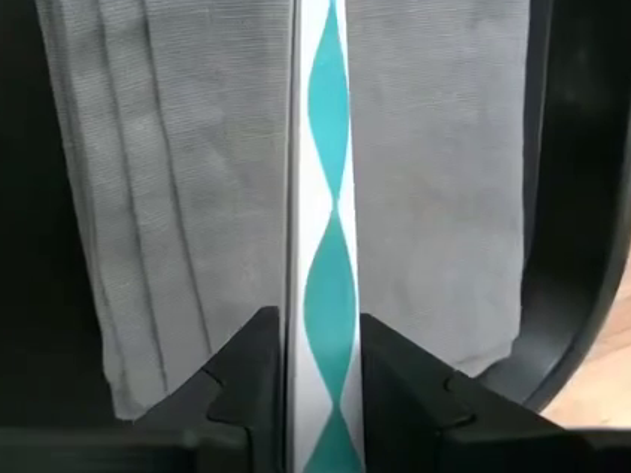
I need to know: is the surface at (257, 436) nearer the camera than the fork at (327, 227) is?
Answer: Yep
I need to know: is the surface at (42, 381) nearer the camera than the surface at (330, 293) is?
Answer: Nope
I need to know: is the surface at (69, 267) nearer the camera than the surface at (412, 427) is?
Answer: Nope
